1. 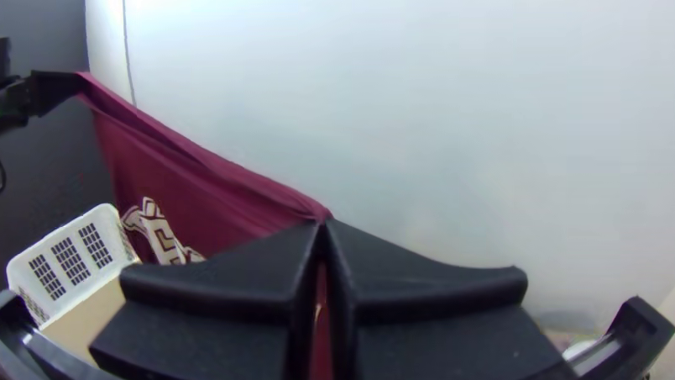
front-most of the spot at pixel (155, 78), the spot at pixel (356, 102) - the spot at pixel (356, 102)
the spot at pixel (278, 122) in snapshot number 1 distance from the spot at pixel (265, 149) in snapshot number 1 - 0.083 metres
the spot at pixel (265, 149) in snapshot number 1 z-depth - 0.630 metres
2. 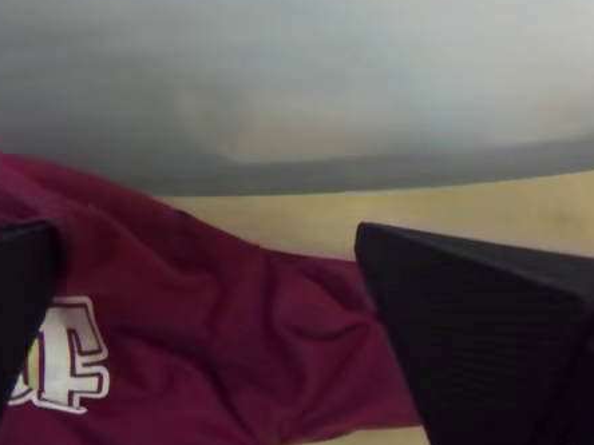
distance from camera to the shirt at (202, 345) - 0.221 metres
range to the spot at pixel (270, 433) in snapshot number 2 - 0.227 metres
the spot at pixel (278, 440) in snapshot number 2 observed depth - 0.230 metres
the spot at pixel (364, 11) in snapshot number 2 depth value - 0.245 metres
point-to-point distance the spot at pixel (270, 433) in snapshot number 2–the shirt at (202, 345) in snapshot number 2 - 0.062 metres
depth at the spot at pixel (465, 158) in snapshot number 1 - 0.466 metres
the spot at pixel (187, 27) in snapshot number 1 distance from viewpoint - 0.535 metres
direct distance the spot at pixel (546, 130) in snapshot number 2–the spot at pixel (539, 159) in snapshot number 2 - 0.044 metres
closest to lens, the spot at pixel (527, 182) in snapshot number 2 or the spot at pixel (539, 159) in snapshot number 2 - the spot at pixel (527, 182) in snapshot number 2
